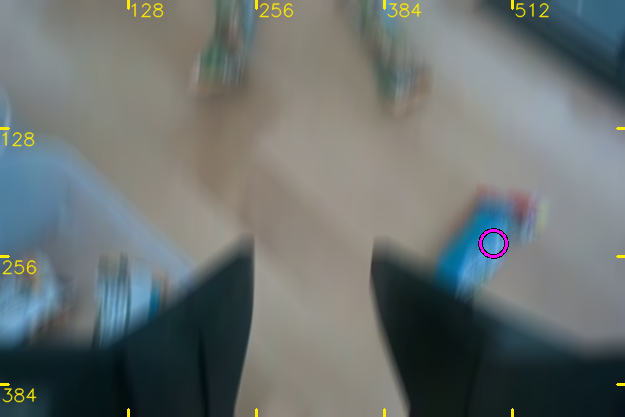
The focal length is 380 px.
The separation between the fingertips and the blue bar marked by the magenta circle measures 0.158 metres.
